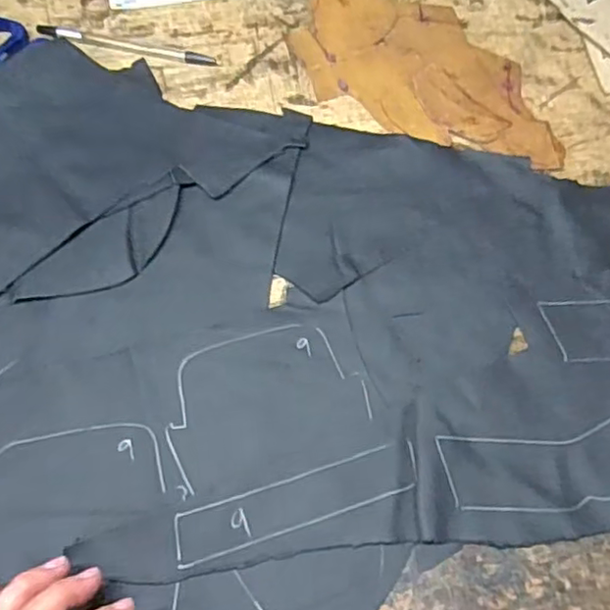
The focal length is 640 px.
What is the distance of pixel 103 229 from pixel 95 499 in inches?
6.53

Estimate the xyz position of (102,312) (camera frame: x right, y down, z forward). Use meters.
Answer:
(-0.122, 0.005, 0.388)

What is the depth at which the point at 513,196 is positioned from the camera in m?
0.42

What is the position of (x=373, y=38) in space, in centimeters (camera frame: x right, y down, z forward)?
(5.1, -20.0, 48.0)

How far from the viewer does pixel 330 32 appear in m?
0.48

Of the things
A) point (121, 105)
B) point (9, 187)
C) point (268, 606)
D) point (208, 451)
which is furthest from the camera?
point (121, 105)

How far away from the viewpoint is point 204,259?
0.41 meters

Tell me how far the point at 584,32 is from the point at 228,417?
39.8 centimetres

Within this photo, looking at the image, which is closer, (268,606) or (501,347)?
(268,606)

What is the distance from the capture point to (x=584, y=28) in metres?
0.49

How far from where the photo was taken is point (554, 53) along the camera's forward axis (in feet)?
1.59

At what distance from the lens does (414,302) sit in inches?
15.47

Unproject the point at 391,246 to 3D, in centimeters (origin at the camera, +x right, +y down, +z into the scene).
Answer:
(5.6, -3.7, 40.7)

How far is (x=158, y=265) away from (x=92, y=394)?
0.09m

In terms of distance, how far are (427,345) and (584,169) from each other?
179 millimetres

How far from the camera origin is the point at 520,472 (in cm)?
34.9

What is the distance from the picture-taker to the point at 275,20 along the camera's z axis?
496 mm

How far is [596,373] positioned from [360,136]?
22.0 centimetres

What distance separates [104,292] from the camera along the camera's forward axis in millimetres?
391

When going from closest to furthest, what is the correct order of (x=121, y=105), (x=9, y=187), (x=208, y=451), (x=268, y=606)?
(x=268, y=606) → (x=208, y=451) → (x=9, y=187) → (x=121, y=105)

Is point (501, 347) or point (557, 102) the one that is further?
point (557, 102)

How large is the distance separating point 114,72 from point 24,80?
62 mm

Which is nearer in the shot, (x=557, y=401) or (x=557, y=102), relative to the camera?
(x=557, y=401)
